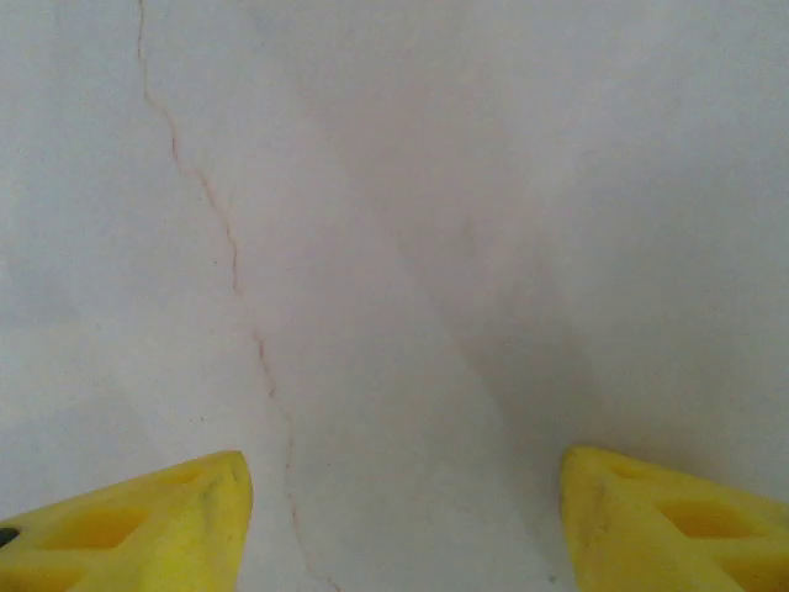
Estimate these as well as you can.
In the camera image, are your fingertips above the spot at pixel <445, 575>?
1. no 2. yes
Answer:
2
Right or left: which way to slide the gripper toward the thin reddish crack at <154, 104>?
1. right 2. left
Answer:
2
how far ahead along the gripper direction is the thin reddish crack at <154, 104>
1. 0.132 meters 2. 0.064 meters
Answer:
2
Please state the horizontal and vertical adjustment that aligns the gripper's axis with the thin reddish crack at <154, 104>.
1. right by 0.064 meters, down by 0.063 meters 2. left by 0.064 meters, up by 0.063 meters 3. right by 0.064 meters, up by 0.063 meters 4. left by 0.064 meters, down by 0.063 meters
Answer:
2
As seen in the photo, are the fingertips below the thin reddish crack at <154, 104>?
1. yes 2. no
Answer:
1
